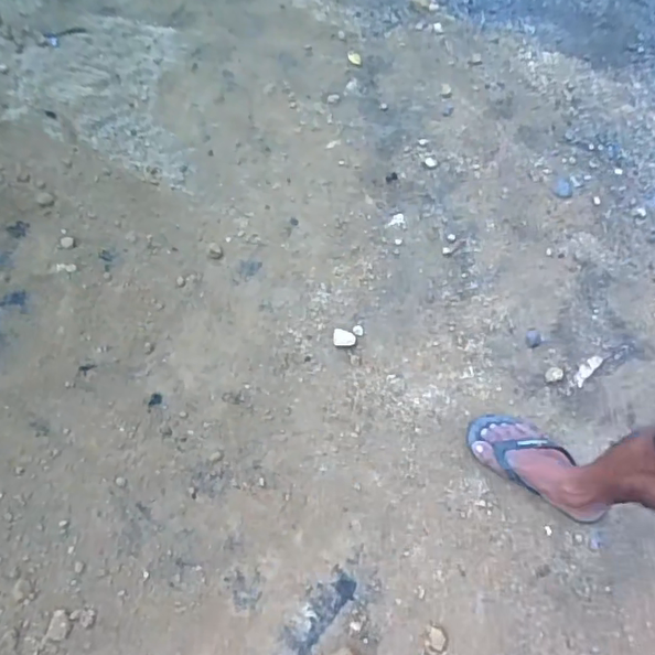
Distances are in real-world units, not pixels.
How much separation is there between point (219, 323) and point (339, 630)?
0.598m

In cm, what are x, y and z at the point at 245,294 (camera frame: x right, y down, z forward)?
(-16.6, -6.6, 125.5)

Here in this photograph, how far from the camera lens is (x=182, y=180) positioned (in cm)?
137.0

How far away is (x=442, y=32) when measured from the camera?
5.211 ft

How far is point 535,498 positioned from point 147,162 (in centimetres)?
106.8

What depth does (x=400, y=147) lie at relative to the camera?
4.645 feet

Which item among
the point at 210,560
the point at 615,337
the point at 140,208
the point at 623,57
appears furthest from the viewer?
the point at 623,57

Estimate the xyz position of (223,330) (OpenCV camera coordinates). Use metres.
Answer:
(-0.205, 0.006, 1.221)

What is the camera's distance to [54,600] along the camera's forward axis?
1009 millimetres

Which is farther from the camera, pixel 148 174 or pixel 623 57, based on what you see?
pixel 623 57

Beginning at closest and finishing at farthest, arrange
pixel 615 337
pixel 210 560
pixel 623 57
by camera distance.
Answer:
1. pixel 210 560
2. pixel 615 337
3. pixel 623 57

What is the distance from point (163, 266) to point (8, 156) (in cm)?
42.8

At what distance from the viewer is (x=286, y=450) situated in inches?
44.49

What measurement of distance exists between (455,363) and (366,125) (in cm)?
61.2

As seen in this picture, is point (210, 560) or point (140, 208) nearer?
point (210, 560)

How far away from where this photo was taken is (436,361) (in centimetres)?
119.6

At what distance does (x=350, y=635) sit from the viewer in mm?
988

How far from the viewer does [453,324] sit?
123.1cm

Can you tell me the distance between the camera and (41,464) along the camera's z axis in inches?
43.51

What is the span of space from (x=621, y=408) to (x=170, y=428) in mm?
843

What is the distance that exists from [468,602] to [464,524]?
125 millimetres

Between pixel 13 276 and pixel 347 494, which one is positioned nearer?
pixel 347 494

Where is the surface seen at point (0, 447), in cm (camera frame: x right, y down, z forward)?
(-58.3, 21.4, 111.2)
